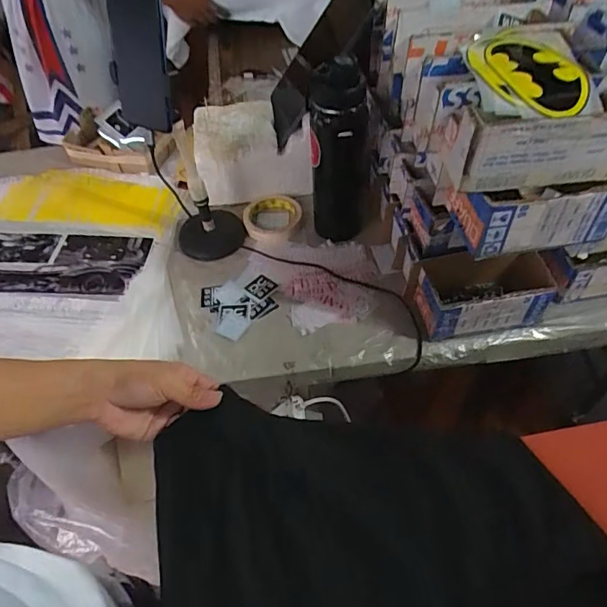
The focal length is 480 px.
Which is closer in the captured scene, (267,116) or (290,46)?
(267,116)

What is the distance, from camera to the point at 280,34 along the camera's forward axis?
1.364 m

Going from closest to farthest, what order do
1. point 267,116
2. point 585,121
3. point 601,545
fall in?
point 601,545
point 585,121
point 267,116

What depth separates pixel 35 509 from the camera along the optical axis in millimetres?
775

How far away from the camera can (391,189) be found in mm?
707

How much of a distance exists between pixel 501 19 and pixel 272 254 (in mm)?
435

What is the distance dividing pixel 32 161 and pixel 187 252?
483 mm

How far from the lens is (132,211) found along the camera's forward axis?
0.864 m

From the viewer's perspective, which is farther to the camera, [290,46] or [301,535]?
[290,46]

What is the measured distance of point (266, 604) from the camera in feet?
1.372

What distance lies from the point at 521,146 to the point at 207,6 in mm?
1114

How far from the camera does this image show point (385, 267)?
2.455ft

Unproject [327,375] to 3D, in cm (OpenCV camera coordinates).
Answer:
(3.3, 9.8, 65.5)

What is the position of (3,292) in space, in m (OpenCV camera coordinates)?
(-0.458, -0.017, 0.736)

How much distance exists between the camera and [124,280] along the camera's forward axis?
750mm

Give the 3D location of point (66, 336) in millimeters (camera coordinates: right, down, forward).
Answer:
(-338, 47, 688)

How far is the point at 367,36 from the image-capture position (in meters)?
0.716

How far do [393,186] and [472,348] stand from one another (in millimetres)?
255

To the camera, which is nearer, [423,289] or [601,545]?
[601,545]

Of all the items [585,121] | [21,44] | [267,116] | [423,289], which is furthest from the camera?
[21,44]

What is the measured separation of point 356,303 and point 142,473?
54.5 cm

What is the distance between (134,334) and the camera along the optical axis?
0.679 m

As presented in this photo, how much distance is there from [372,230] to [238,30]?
93.2cm
